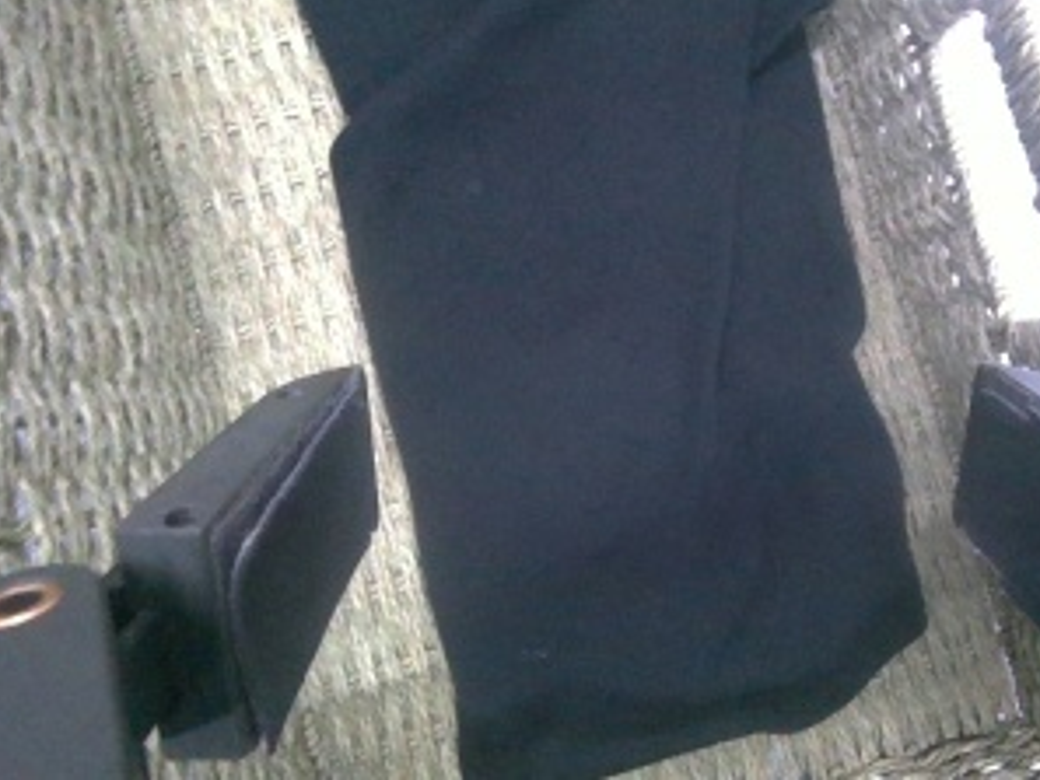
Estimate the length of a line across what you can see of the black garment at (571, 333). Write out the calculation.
Actual span ~ 16.9 cm
Opposite edges: (382, 373), (855, 275)
Span in pixels = sqrt((855 - 382)**2 + (373 - 275)**2) = 483 px
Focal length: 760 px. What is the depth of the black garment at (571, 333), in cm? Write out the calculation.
Distance from the camera = focal length * actual span / span in pixels = 760 * 16.9 / 483 = 26.6 cm
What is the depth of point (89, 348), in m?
0.209
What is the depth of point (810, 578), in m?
0.254
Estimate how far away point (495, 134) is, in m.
0.266
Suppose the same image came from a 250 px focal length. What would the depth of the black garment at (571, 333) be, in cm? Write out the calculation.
Distance from the camera = focal length * actual span / span in pixels = 250 * 16.9 / 483 = 8.7 cm
